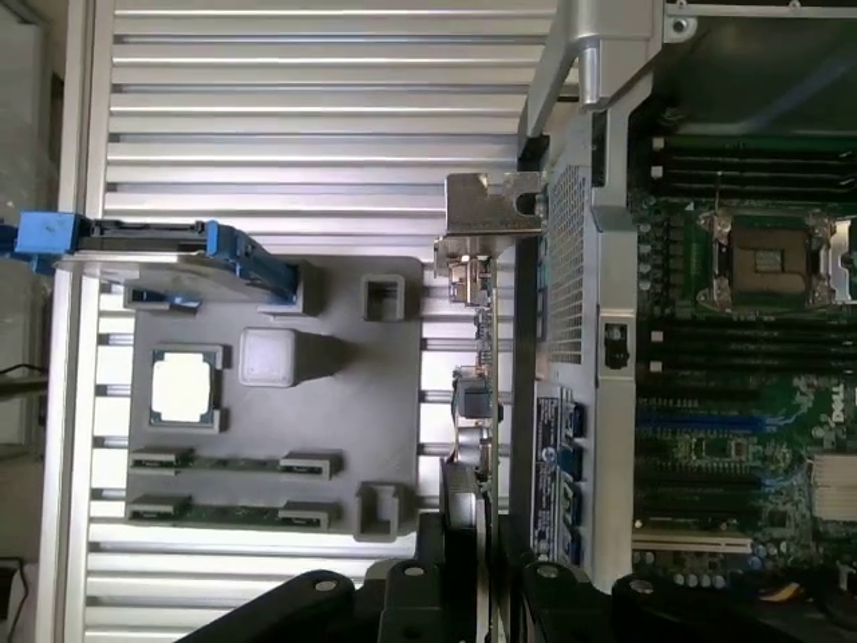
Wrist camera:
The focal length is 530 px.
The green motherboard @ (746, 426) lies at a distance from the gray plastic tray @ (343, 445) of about 11 inches.
